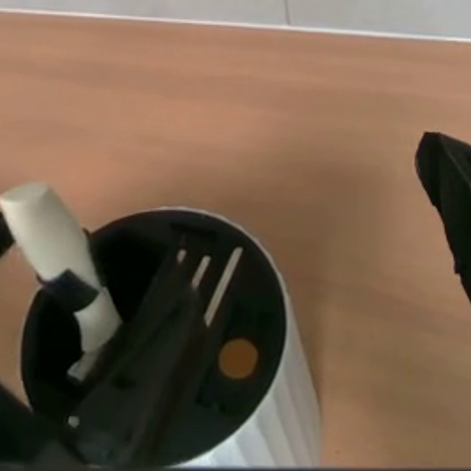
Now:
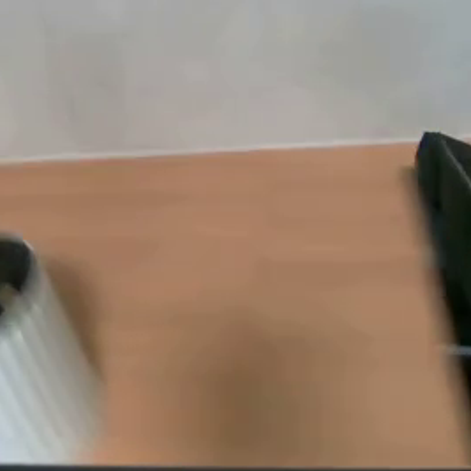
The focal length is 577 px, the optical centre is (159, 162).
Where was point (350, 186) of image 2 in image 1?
out of view
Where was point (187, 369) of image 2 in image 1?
[468, 425]
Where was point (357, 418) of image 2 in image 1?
out of view
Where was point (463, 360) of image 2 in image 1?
out of view
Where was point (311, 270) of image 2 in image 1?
out of view
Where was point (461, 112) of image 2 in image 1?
out of view
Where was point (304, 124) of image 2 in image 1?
out of view
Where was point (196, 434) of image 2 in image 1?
out of view
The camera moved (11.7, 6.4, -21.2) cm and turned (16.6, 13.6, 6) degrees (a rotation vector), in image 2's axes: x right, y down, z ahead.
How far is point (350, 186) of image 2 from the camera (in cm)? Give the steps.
Same point in image 1: out of view, so can't triangulate
Depth by eye: about 76.1 cm
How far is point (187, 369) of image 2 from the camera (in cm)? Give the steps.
Same point in image 1: (468, 425)
Lens distortion: small
With the camera's turn undone = (468, 425) rotated by (-16.6, -13.6, -6) degrees = (382, 587)
Parallax in y = 587 - 369 = 218 px
Pixels from centre = 587 - 162 = 425 px
Depth = (focal length * move down - pixels from centre * move ahead) / parallax = (577 * 6.4 - 425 * (-21.2)) / 218 = (3692.8 - (-9010)) / 218 = 12702.8 / 218 = 58.3 cm
